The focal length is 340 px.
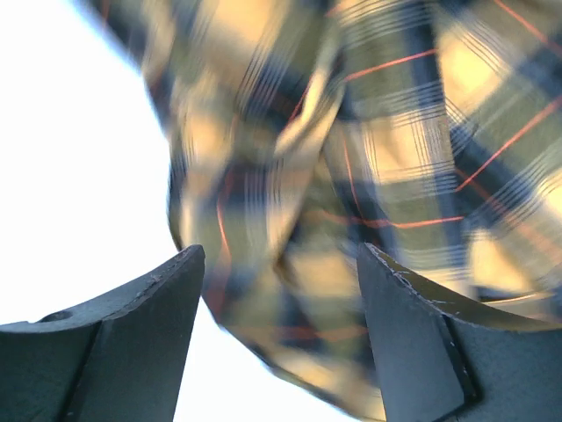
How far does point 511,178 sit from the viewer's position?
0.249 metres

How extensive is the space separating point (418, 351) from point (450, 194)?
212 millimetres

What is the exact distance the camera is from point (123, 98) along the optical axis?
362 mm

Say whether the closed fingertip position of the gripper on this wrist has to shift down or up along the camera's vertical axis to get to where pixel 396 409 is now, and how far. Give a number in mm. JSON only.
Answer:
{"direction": "down", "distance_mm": 42}

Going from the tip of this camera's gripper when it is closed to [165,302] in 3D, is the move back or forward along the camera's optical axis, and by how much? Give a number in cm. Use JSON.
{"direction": "back", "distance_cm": 4.9}

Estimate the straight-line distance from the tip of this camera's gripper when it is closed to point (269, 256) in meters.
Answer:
0.140

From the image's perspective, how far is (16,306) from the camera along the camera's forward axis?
47.7cm

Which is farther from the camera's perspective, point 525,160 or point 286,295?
point 286,295

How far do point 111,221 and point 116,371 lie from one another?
0.362 m

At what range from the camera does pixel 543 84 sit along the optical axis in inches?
9.38

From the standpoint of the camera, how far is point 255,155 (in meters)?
0.279

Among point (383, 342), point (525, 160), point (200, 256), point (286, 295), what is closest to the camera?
point (383, 342)

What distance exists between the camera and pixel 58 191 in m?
0.415

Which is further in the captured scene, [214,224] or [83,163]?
[83,163]

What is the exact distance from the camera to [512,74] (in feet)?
0.805

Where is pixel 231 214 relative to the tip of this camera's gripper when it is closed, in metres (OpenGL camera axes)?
(-0.039, 0.016, -0.134)

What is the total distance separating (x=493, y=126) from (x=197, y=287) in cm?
24.6

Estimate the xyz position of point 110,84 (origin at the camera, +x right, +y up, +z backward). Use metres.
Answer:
(-0.184, 0.137, -0.364)

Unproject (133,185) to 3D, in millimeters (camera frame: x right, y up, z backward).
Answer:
(-163, 29, -376)

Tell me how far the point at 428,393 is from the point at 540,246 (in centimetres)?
23.1

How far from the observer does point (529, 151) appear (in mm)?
243

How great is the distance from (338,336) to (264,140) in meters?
0.185

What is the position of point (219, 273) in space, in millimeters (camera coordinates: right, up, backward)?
(-54, -54, -299)

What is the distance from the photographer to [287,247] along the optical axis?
0.992ft

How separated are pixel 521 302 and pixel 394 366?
0.212 m

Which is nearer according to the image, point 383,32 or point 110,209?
point 383,32

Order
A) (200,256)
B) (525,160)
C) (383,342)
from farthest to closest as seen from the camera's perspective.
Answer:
(525,160), (200,256), (383,342)
